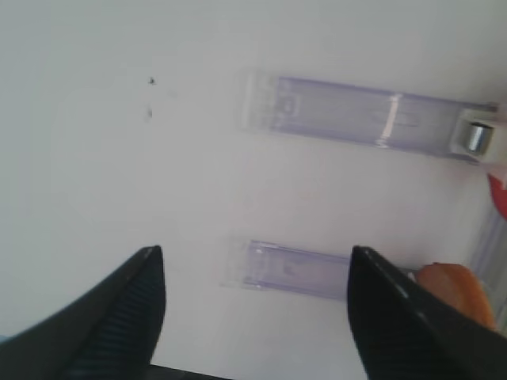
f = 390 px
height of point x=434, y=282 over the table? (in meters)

Around 0.04 meters.

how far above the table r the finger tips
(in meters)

Around 0.14 meters.

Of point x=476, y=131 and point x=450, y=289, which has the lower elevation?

Point x=476, y=131.

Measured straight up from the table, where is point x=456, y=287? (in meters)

Around 0.06 meters.

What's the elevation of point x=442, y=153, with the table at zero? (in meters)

Around 0.00 meters.

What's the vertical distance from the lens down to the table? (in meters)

Around 0.24 meters.

